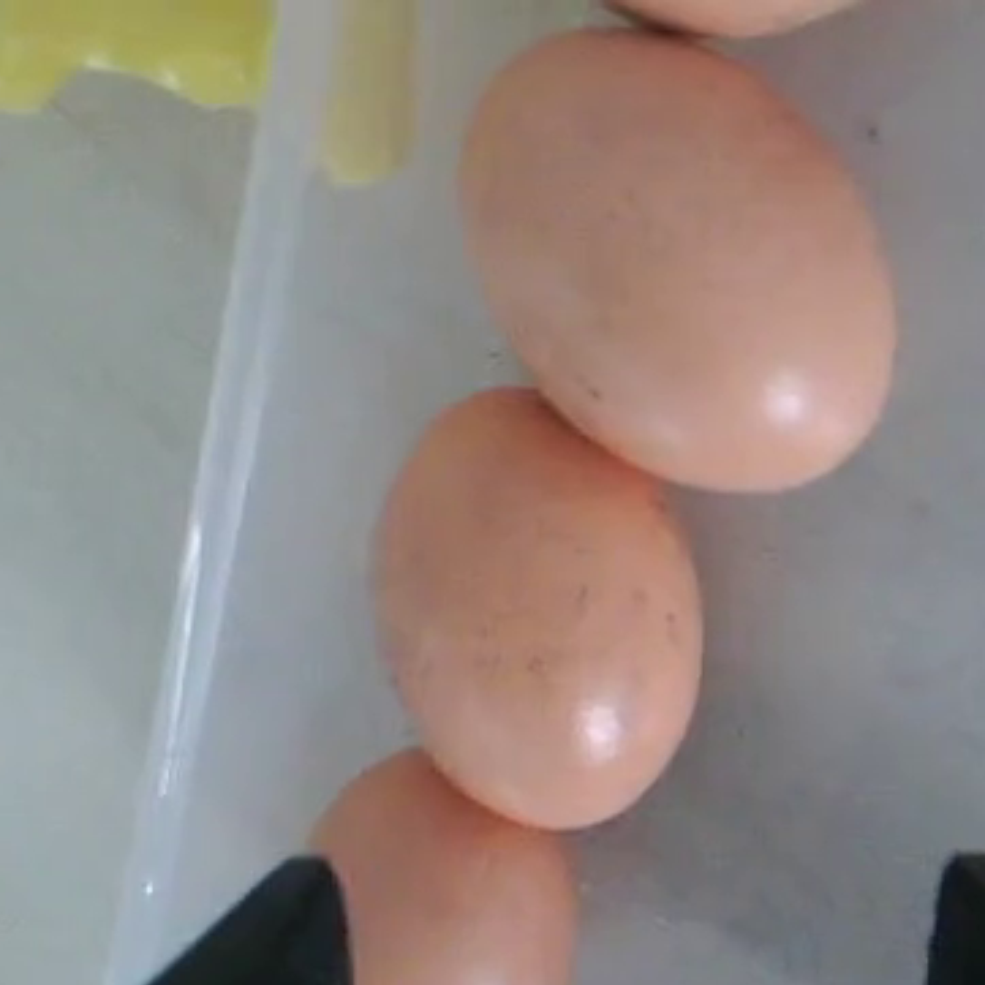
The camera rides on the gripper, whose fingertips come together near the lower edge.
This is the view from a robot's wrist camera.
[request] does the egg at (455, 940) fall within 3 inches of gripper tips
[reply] Yes.
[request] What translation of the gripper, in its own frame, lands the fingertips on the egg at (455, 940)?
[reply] 0.9 inches to the left, 1.2 inches down, 1.8 inches forward.
